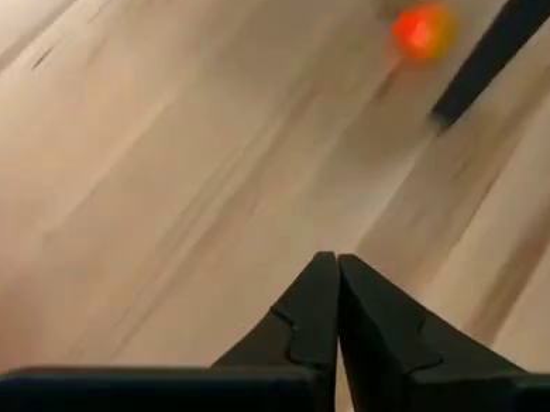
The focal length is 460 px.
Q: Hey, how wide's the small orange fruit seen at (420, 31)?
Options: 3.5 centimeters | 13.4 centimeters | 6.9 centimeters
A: 3.5 centimeters
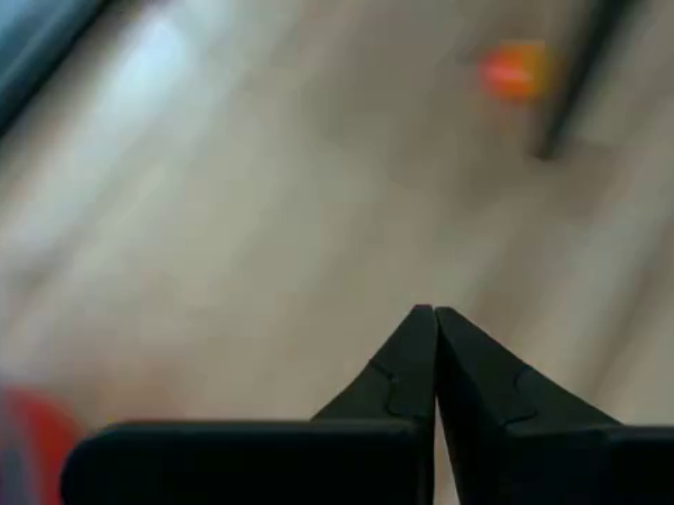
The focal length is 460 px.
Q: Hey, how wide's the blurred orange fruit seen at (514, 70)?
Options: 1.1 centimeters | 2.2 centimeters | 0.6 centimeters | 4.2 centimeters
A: 4.2 centimeters
